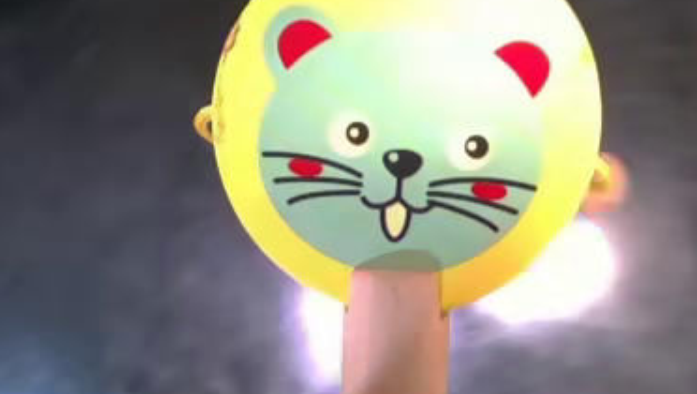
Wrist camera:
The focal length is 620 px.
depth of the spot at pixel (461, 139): 0.078 meters
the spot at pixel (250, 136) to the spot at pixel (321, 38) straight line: 0.016 meters
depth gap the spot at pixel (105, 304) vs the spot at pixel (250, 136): 0.174 meters
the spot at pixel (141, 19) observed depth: 0.239 meters
